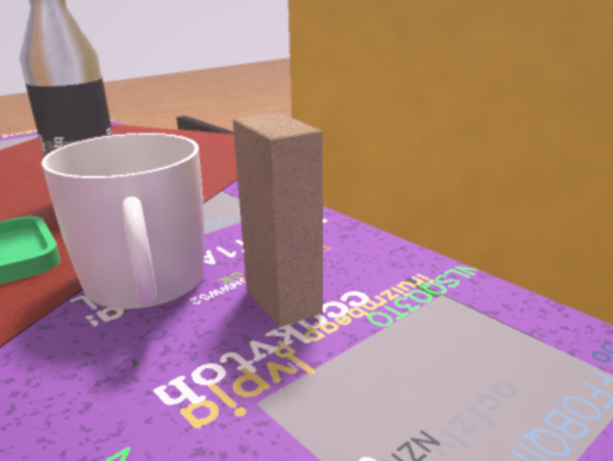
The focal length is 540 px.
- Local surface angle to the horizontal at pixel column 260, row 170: 90 deg
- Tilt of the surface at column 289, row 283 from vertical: 0 deg
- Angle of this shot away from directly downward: 65 deg
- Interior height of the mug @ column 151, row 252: 3.2 inches
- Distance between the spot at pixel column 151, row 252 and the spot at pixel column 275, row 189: 3.6 inches
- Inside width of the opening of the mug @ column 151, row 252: 3.4 inches
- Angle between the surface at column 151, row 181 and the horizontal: 90 deg
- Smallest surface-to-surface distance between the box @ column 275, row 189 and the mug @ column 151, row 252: 1.1 inches
